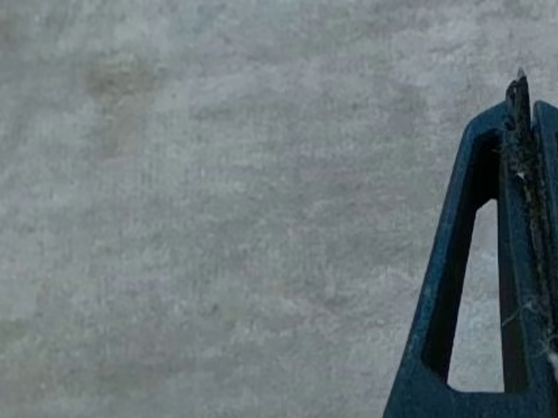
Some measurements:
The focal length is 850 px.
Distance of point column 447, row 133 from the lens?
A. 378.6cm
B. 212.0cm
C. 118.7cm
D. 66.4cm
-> D. 66.4cm
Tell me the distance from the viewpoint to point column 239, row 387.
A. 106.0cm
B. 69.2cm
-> B. 69.2cm
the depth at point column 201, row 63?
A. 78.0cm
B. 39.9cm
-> A. 78.0cm
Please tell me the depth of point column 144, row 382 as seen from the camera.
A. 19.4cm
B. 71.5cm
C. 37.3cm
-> B. 71.5cm
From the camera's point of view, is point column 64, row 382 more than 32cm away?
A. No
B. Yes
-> B. Yes
